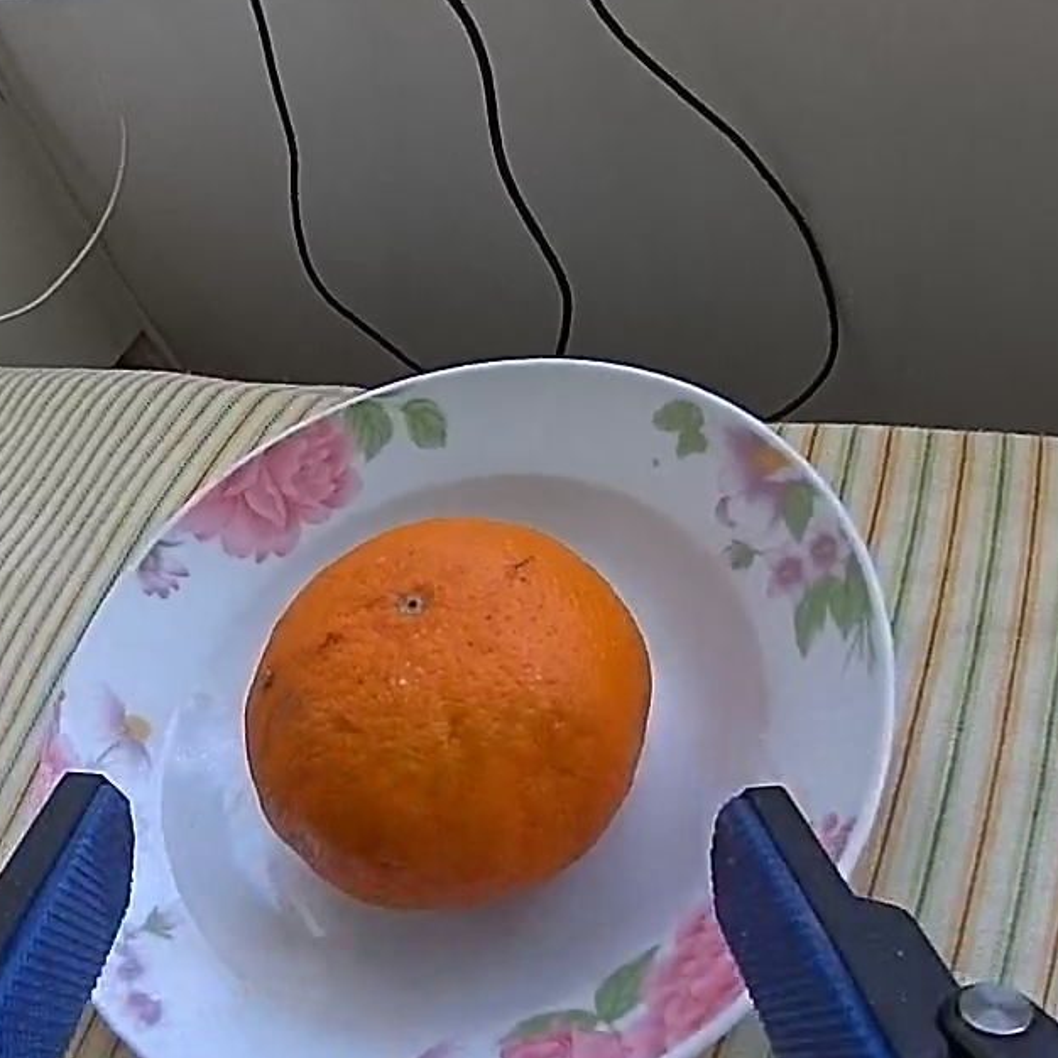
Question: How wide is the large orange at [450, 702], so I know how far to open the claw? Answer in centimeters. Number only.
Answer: 6.8

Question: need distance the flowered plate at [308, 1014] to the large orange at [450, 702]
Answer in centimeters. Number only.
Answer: 7.0

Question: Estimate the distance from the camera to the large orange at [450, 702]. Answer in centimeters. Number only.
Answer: 15.9

